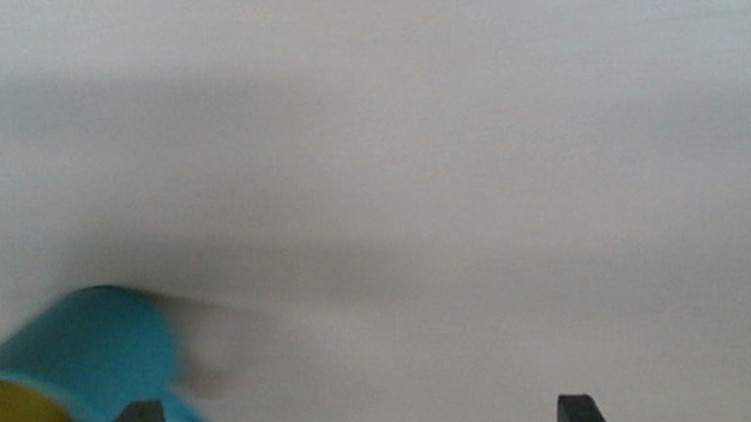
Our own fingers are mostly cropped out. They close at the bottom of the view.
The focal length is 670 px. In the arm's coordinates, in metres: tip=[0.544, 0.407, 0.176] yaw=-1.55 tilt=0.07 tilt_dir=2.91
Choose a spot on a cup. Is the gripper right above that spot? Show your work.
Cup: at (12, 421)
Spot straight below the gripper: (388, 223)
Gap right in the image ~ -0.165 m
Gap up in the image ~ -0.073 m
Image right, in the arm's axes = (cos(yaw), sin(yaw)) = (cos(-1.55), sin(-1.55)) = (0.021, -1.000)
Image up, in the arm's axes = (-sin(yaw), cos(yaw)) = (1.000, 0.021)
Move = gap right * image right + gap up * image up = -0.165 * (0.021, -1.000) + (-0.073) * (1.000, 0.021) = (-0.076, 0.163) m
New position = tip + move = (0.544, 0.407) + (-0.076, 0.163) = (0.468, 0.570) m
Distance to move = sqrt((-0.076)**2 + 0.163**2) = 0.180 m
Lined up (within 0.02 m)? 0.180 >= 0.02, so no
